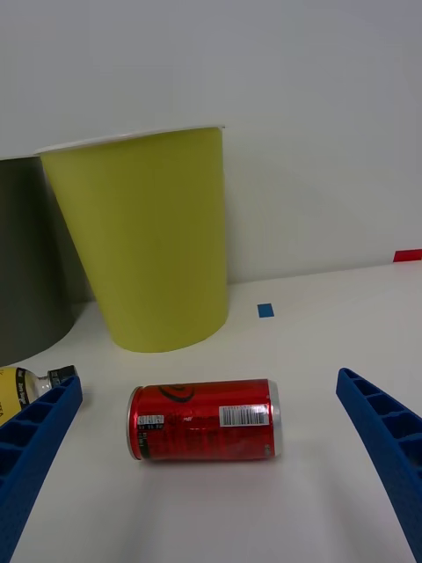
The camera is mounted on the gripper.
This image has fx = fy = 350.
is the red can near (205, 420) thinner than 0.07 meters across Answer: yes
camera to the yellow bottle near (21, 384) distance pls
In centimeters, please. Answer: 27.9 centimeters
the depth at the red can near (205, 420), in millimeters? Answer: 230 millimeters
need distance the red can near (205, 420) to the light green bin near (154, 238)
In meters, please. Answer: 0.180 meters
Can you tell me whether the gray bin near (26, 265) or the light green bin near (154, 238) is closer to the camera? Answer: the light green bin
